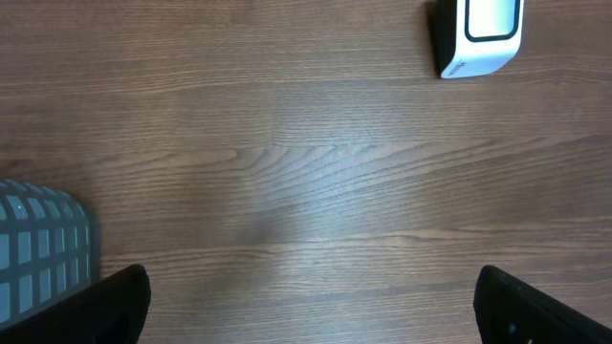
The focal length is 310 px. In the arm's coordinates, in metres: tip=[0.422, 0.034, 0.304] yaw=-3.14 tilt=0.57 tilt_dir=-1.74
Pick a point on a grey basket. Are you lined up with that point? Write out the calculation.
Grey basket: at (50, 249)
Going straight down, the gripper lands at: (279, 224)
Offset right in the picture ≈ -0.212 m
Offset up in the picture ≈ -0.019 m
Picture right, in the arm's axes = (cos(yaw), sin(yaw)) = (cos(-3.14), sin(-3.14)) = (-1.000, -0.002)
Picture up, in the arm's axes = (-sin(yaw), cos(yaw)) = (0.002, -1.000)
Move = offset right * picture right + offset up * picture up = -0.212 * (-1.000, -0.002) + (-0.019) * (0.002, -1.000) = (0.212, 0.019) m
Target = tip + move = (0.422, 0.034) + (0.212, 0.019) = (0.634, 0.053) m
Length of the move = sqrt(0.212^2 + 0.019^2) = 0.213 m
Lined up (within 0.02 m)? 0.213 >= 0.02, so no
